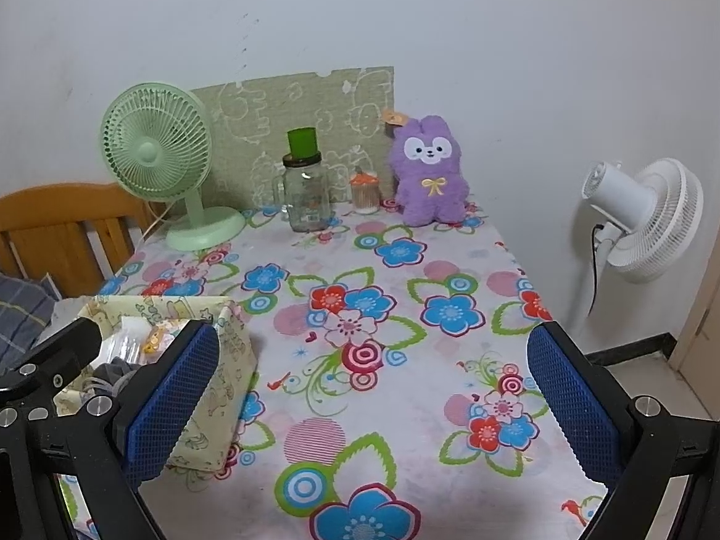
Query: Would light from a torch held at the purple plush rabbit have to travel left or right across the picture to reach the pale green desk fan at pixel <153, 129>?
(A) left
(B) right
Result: A
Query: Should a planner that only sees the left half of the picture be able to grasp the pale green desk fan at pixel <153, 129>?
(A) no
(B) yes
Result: B
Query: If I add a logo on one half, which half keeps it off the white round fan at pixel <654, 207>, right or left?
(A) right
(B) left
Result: B
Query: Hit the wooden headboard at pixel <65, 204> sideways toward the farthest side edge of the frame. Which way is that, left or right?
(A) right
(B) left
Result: A
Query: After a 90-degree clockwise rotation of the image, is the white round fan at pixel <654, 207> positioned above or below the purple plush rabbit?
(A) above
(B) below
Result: B
